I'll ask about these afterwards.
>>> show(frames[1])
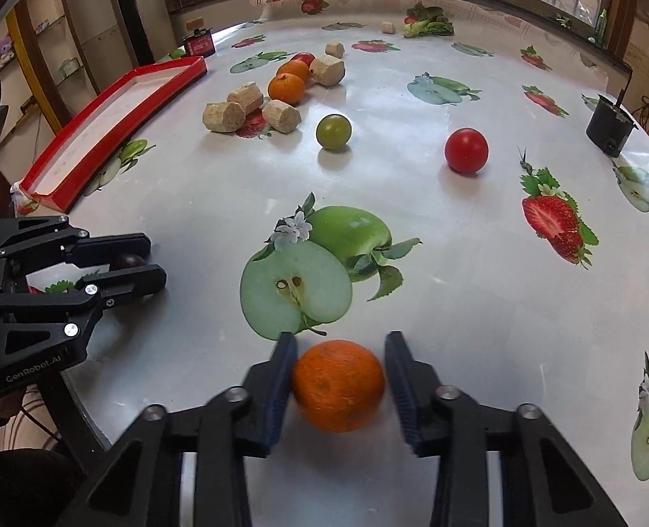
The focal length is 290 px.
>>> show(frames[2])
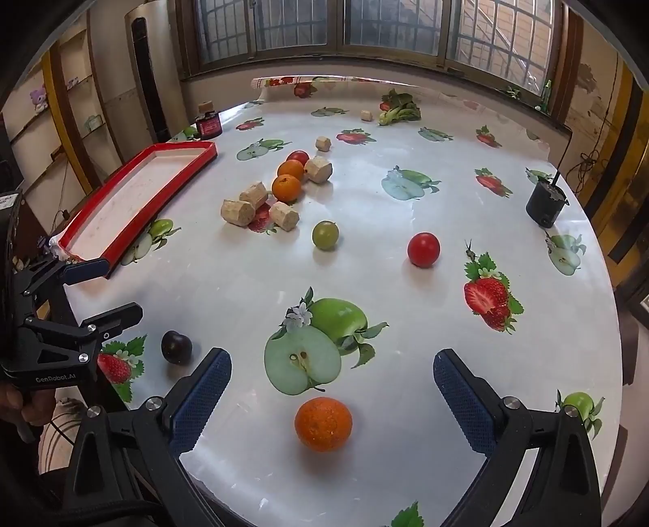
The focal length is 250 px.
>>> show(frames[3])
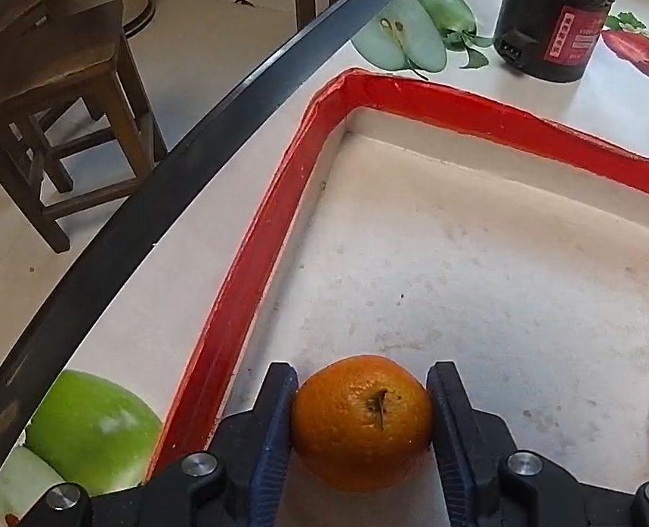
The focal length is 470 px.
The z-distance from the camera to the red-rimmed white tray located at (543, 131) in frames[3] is 14.6 centimeters.
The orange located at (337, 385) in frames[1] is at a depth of 9.3 centimeters.
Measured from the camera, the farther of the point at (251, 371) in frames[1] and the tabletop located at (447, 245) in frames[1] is the tabletop located at (447, 245) in frames[1].
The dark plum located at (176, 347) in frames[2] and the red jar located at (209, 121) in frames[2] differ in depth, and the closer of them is the dark plum.
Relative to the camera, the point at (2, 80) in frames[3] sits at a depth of 71.8 centimeters.
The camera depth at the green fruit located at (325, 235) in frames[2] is 23.4 centimeters.
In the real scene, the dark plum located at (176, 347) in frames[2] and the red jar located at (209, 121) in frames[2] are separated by 50.8 centimeters, point to point.
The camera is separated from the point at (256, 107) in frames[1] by 23.8 centimeters.
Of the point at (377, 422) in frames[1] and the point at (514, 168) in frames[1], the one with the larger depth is the point at (514, 168) in frames[1].
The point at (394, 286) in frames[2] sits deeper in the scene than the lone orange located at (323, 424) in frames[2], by 9.4 centimeters.
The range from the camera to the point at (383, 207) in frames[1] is 16.9 centimeters.
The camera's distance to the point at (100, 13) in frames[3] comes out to 80.2 centimeters.
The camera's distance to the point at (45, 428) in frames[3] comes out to 11.3 centimeters.
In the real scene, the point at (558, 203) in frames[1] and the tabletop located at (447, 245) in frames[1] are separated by 11.5 centimeters, point to point.
